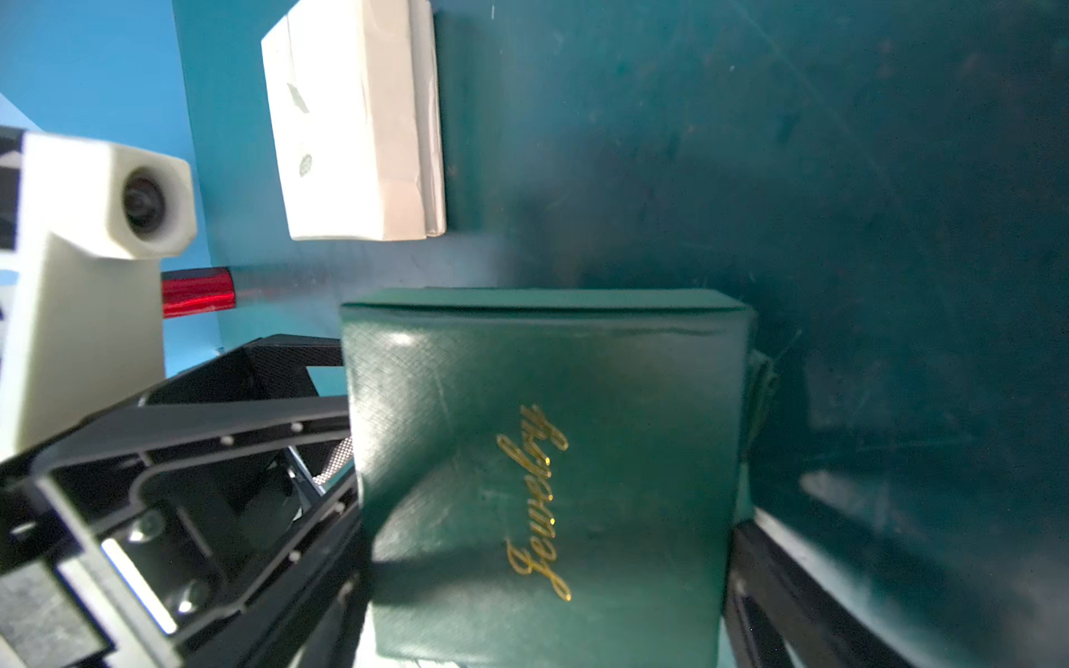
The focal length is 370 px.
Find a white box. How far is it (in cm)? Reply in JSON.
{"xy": [351, 68], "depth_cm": 13.2}
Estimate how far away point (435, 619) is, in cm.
8.4
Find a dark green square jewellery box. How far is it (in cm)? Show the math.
Pixel: (547, 411)
Edges: (361, 477), (738, 479)
Span in the image = sqrt((738 - 361)**2 + (479 - 477)**2) = 377 px
True span ~ 7.7 cm
Distance from the camera = focal length * true span / span in the image = 370 * 7.7 / 377 = 7.6 cm
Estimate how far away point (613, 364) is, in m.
0.070
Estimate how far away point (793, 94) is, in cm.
8.4
